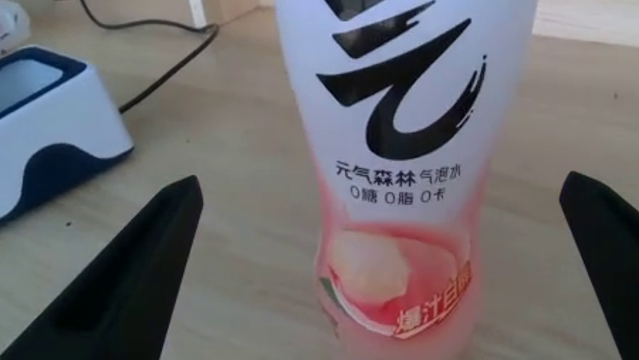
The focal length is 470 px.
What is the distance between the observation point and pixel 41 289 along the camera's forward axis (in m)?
0.23

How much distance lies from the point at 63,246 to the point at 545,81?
36.1 centimetres

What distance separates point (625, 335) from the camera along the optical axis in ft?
0.28

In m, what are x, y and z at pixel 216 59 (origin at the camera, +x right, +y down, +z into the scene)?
(-0.098, -0.117, 0.464)

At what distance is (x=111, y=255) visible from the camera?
0.09 metres

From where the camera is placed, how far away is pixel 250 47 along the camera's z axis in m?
0.48

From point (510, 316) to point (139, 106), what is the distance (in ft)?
1.07

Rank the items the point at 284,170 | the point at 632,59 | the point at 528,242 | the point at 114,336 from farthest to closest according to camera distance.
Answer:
1. the point at 632,59
2. the point at 284,170
3. the point at 528,242
4. the point at 114,336

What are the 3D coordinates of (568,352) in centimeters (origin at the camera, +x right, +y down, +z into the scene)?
(10.0, 6.9, 17.4)

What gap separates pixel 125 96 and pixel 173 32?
0.18m

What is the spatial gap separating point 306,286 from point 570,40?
1.188 feet

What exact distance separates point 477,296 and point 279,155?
6.40 inches

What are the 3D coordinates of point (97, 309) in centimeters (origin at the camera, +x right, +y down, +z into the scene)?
(-3.7, 2.2, 8.0)

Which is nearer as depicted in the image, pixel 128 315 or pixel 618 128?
pixel 128 315

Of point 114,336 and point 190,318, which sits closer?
point 114,336

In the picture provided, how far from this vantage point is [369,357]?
0.18m

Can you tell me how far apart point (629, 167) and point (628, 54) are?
160 mm

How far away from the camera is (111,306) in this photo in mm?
79

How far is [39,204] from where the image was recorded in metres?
0.29

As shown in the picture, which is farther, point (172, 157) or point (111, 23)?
point (111, 23)

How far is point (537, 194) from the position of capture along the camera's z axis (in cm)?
26.3

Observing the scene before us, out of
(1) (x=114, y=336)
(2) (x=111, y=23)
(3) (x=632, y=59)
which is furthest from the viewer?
(2) (x=111, y=23)

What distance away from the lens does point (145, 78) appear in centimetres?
44.3
